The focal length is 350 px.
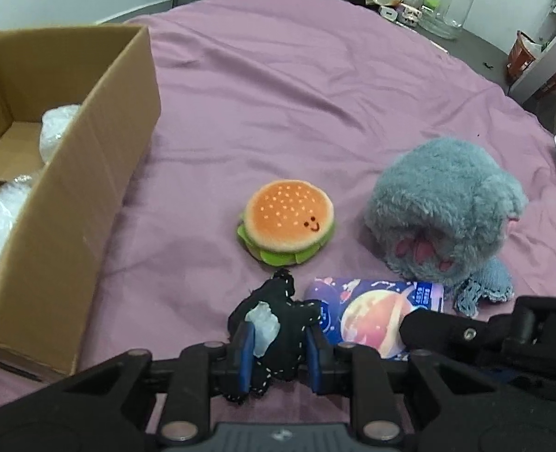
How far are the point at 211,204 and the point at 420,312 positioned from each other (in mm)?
143

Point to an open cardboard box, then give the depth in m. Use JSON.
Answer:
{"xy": [53, 179], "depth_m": 0.114}

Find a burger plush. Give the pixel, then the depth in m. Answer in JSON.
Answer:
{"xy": [287, 222], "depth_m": 0.192}

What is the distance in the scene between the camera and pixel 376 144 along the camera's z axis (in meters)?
0.284

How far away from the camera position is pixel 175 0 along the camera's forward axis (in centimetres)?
129.4

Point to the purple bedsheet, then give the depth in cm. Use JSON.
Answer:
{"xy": [285, 77], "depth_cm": 30.3}

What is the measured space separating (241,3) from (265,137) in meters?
0.295

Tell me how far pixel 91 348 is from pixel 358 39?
0.452 metres

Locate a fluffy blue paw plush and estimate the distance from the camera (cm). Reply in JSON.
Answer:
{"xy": [442, 212], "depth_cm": 16.3}

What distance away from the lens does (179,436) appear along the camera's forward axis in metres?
0.055

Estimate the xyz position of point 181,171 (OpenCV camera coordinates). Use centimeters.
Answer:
(-6.7, -3.8, 23.2)

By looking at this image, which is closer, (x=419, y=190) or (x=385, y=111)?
(x=419, y=190)

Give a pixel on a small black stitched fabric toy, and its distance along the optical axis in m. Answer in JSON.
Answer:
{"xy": [279, 310], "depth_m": 0.143}

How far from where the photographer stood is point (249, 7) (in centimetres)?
40.7

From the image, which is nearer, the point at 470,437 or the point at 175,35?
the point at 470,437

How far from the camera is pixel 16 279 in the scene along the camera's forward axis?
93 millimetres

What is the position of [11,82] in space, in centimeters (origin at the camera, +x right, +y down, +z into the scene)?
(-21.0, -11.8, 19.5)

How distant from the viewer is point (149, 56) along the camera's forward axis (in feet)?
0.611

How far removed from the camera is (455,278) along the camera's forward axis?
17.8 cm

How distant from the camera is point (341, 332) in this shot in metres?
0.154

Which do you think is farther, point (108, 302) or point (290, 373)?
point (108, 302)

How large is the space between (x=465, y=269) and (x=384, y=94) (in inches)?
9.13
